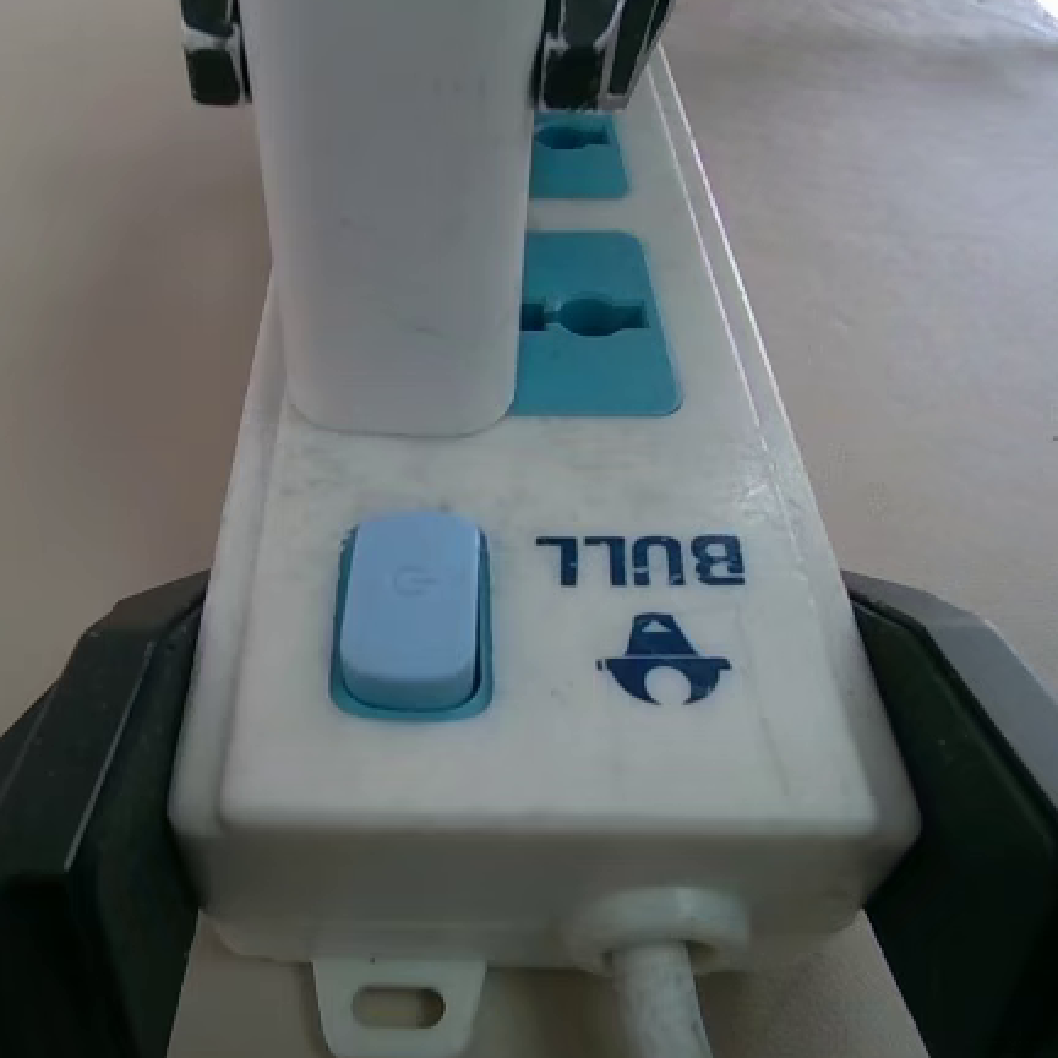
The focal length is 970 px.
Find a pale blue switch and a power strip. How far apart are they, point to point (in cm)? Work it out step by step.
Pale blue switch: pixel (412, 581), depth ≈ 8.3 cm
Power strip: pixel (615, 809), depth ≈ 7.0 cm
Gap in the image plane ≈ 2.2 cm
Depth gap = 8.3 - 7.0 = 1.3 cm
Straight-line distance = √(gap in the image plane² + depth gap²) = √(2.2² + 1.3²) = 2.6 cm
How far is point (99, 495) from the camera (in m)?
0.136
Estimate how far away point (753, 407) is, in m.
0.101
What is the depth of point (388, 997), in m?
0.092
